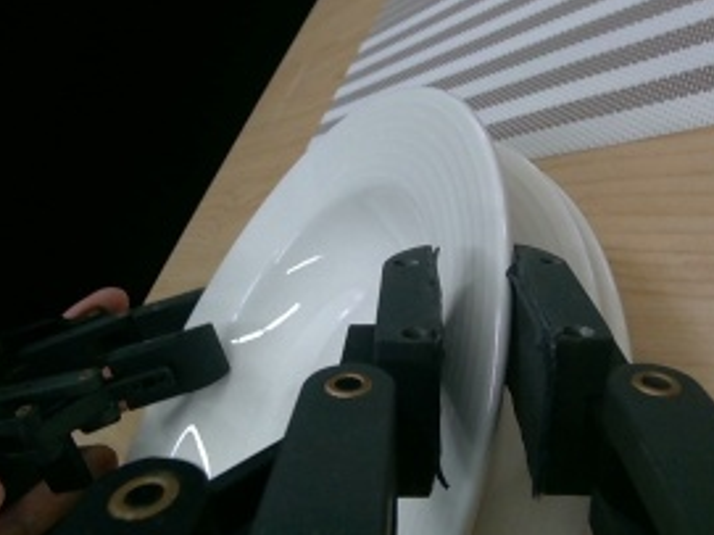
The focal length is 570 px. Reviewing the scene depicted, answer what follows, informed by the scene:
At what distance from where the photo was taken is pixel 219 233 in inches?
18.83

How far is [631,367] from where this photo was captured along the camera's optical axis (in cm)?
7.1

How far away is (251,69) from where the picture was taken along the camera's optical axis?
130.9 cm

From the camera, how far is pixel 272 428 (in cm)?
22.5

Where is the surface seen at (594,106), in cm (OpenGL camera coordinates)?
(8.9, 6.1, -20.6)

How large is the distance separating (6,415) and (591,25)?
27.0 cm

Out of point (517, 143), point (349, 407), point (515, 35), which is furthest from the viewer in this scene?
point (515, 35)

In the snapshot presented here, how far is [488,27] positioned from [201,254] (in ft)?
0.968

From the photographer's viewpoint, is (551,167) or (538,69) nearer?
(551,167)

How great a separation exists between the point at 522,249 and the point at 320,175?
0.462 feet

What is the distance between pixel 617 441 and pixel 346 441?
31 millimetres

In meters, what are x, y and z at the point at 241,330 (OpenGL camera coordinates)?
(-0.048, -0.026, -0.247)

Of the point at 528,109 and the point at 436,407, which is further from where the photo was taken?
the point at 528,109

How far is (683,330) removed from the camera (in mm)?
140

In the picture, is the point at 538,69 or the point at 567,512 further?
the point at 538,69

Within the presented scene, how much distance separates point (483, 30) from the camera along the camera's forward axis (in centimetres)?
30.2

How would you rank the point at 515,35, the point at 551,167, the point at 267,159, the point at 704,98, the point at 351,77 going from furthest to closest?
the point at 267,159
the point at 351,77
the point at 515,35
the point at 551,167
the point at 704,98

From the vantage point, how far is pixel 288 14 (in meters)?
1.322

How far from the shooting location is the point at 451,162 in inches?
5.73

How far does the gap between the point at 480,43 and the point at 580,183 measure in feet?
0.455

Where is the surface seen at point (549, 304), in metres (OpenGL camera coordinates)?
(0.027, -0.005, -0.079)

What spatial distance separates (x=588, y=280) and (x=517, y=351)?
0.038 meters

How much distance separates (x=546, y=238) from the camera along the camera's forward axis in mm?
124
